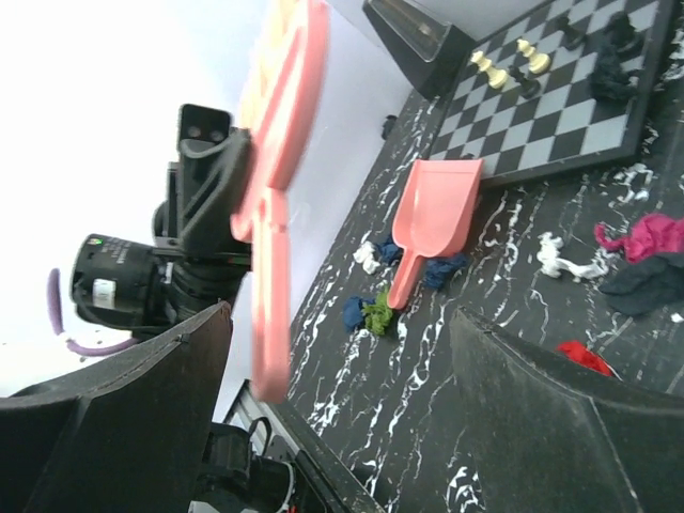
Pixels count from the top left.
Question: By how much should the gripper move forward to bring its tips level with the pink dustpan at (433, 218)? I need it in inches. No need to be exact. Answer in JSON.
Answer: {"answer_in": 12}

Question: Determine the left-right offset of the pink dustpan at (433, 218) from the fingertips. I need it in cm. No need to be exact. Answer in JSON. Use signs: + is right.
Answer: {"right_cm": 12}

